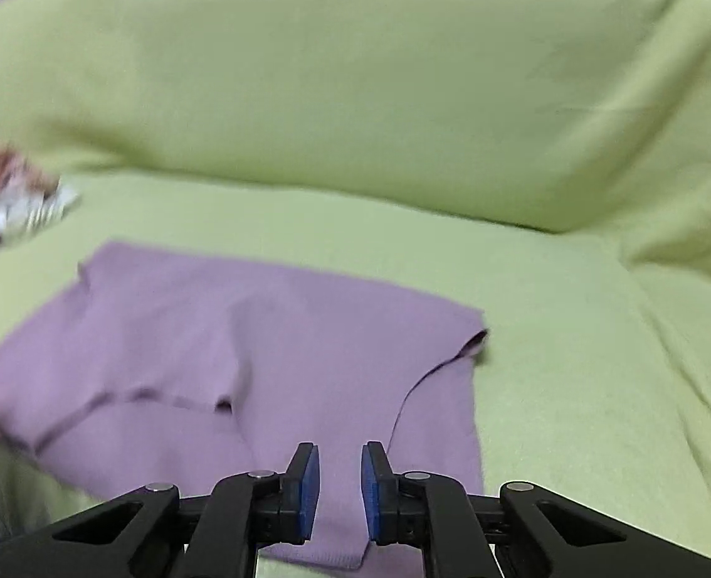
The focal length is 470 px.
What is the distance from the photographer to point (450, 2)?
53.0 centimetres

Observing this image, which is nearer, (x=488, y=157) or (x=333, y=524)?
(x=333, y=524)

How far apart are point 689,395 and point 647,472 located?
0.519ft

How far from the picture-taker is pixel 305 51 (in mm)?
596

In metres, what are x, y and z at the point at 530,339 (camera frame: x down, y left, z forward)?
(0.047, -0.173, 0.439)

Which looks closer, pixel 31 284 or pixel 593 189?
pixel 31 284

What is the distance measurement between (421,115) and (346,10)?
7.16 inches

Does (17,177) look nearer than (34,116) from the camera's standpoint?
Yes

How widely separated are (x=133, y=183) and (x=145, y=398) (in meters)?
0.60

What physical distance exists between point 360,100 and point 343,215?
170mm

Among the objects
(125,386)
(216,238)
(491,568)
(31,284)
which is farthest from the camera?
(216,238)

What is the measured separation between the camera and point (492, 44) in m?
0.54

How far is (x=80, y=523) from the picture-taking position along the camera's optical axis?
0.06 metres

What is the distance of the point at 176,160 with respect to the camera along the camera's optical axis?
0.72 m

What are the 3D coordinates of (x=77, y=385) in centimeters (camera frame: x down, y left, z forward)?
(6.3, 20.1, 28.9)

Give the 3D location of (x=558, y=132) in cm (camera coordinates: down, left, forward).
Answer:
(-22.2, -27.5, 57.3)

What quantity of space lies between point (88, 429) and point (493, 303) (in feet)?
1.33

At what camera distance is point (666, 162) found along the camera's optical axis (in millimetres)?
544

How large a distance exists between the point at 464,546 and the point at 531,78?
0.62 meters

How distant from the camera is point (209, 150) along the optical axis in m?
0.70

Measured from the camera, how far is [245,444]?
26.7 centimetres

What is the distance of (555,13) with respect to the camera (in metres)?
0.50

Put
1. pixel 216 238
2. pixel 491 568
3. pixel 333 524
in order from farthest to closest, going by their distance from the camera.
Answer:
1. pixel 216 238
2. pixel 333 524
3. pixel 491 568
